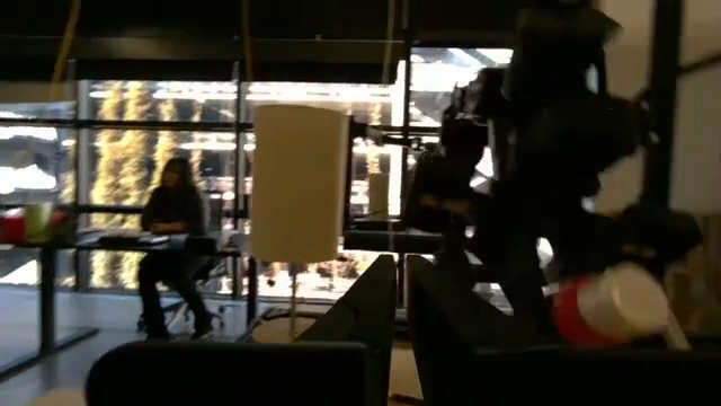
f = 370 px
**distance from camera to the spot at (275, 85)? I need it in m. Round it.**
3.29 m.

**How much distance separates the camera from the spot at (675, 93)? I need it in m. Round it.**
0.64 m.

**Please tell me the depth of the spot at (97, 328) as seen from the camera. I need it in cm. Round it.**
274 cm.

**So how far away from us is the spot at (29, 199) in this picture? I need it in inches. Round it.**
136 in.

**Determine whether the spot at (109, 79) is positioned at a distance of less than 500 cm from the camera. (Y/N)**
Y.

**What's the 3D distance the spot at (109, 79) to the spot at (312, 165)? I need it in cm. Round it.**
375 cm.

